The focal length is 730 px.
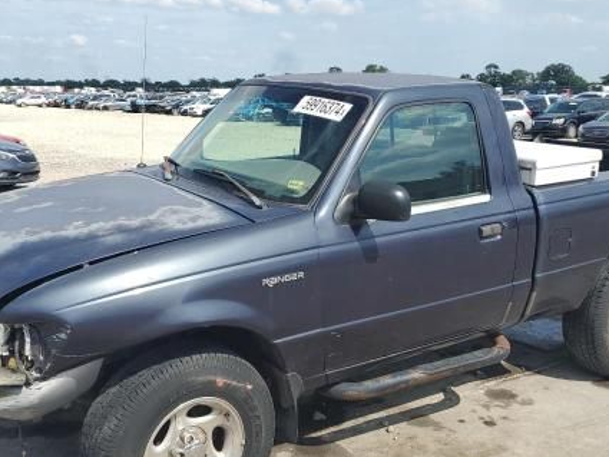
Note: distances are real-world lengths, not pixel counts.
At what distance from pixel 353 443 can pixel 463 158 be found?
66.1 inches

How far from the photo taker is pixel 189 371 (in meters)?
3.05

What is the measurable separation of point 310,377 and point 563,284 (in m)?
1.83

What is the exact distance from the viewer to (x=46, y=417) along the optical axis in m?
2.98

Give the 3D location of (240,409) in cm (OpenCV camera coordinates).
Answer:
(-29, 80, 323)

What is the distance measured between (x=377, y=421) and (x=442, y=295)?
3.16ft

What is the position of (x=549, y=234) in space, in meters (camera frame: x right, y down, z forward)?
(1.40, 0.03, 4.21)

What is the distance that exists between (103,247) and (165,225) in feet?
1.03

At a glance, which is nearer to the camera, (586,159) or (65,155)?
(586,159)

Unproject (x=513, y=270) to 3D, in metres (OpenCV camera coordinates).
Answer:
(1.17, 0.23, 4.10)

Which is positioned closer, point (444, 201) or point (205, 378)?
point (205, 378)

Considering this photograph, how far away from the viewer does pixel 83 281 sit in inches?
112

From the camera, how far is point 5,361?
2902 millimetres

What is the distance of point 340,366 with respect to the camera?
11.8 feet

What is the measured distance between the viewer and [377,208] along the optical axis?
10.7ft

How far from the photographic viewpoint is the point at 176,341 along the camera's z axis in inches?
124

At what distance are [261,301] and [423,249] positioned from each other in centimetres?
94

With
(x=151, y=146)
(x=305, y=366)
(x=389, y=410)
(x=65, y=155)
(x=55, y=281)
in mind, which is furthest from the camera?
(x=151, y=146)

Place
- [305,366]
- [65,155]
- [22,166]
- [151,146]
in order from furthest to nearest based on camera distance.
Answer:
[151,146], [65,155], [22,166], [305,366]

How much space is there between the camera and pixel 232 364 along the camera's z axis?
126 inches

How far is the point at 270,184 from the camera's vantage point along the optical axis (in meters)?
3.67

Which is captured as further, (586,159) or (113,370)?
(586,159)

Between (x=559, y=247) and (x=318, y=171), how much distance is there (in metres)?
1.67
